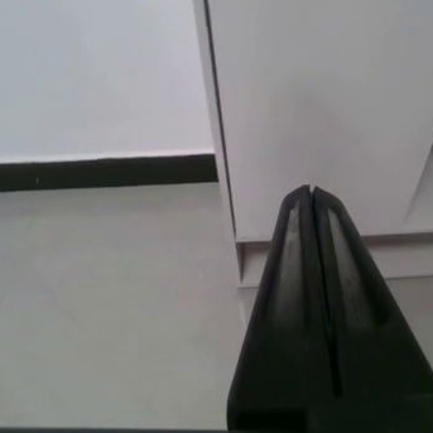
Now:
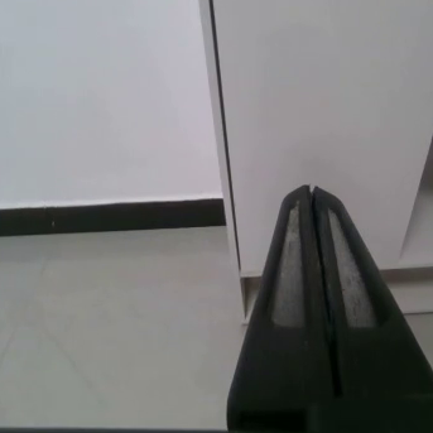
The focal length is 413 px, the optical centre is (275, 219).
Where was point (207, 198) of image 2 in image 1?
[199, 154]
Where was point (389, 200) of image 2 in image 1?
[396, 163]
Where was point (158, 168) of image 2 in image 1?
[146, 121]
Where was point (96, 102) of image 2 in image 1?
[74, 48]
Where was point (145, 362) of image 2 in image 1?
[139, 326]
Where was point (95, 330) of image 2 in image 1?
[86, 292]
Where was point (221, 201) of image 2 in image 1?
[214, 161]
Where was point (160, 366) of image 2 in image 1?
[154, 330]
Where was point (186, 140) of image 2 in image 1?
[175, 91]
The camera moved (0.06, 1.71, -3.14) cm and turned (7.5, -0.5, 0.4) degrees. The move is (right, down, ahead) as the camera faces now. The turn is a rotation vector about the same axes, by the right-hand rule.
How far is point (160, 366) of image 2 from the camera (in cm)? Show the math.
Match in image 1: (154, 330)
Lens distortion: small
Corrected for the turn = (154, 330) rotated by (-7.5, 0.5, -0.4) degrees = (153, 391)
Parallax in y = 391 - 366 = 25 px
Pixels from centre = 391 - 219 = 172 px
Depth = (focal length * move down - pixels from centre * move ahead) / parallax = (413 * 1.71 - 172 * (-3.14)) / 25 = (706.23 - (-540.08)) / 25 = 1246.31 / 25 = 49.9 cm
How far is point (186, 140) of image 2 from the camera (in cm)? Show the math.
Match in image 1: (175, 91)
Lens distortion: small
Corrected for the turn = (175, 91) rotated by (-7.5, 0.5, -0.4) degrees = (181, 149)
Parallax in y = 149 - 140 = 9 px, too small to triangulate
Depth by eye ~ 56.8 cm
